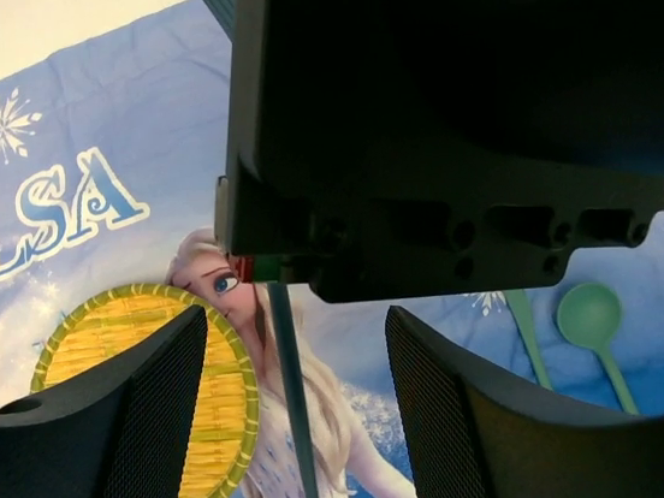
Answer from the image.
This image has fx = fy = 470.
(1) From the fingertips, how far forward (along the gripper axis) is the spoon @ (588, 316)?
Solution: 8.5 centimeters
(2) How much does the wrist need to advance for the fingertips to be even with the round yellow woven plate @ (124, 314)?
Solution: 11.6 centimeters
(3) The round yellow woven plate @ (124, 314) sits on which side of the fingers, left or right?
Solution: left
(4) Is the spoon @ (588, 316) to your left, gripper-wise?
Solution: no
